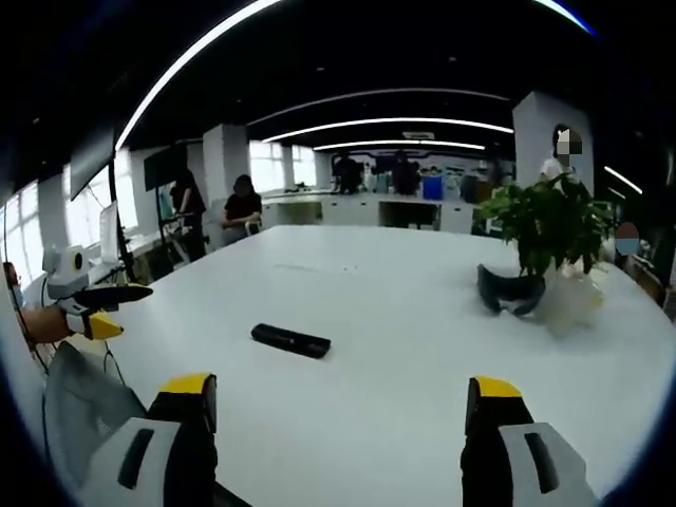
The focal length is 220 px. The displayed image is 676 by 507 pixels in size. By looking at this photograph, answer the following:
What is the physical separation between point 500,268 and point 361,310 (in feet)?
1.652

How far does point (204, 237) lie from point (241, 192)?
657 millimetres

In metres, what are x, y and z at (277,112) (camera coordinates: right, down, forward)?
(-1.126, -2.852, 3.210)

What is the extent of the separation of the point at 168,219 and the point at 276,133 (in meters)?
3.556

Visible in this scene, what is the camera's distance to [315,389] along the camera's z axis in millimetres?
277

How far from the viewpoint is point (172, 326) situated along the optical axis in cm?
40.3

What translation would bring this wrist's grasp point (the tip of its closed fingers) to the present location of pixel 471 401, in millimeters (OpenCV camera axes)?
(51, 8, -50)

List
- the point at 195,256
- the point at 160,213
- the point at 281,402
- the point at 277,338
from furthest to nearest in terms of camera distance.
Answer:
the point at 195,256 > the point at 160,213 > the point at 277,338 > the point at 281,402

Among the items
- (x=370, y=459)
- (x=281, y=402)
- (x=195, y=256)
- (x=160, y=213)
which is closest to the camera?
(x=370, y=459)

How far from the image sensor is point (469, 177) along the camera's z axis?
252.9 cm

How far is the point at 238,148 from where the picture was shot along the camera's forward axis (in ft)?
10.576

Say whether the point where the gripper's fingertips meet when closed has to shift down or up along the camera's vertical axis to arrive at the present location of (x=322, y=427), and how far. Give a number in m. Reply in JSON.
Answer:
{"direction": "down", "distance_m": 0.135}

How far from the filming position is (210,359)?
0.322 m

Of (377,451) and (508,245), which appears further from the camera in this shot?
(508,245)

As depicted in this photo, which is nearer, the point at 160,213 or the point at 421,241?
the point at 421,241

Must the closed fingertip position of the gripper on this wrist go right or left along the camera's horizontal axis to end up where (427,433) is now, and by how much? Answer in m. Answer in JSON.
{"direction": "right", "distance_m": 0.092}

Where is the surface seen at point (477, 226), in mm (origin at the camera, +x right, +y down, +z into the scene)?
(1603, -493, 2187)

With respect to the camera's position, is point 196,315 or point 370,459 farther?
point 196,315

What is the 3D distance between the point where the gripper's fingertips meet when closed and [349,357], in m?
0.222

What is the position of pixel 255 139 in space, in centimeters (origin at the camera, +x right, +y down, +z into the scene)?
(-181.8, -279.8, 399.1)

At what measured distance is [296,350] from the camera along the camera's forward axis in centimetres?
34.7

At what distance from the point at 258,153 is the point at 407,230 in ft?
14.288

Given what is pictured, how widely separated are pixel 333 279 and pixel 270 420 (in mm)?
417

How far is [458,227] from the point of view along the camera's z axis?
229.1cm

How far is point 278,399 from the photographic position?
259mm

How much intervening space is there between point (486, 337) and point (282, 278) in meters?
0.534

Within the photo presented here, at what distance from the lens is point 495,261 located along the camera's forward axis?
646mm
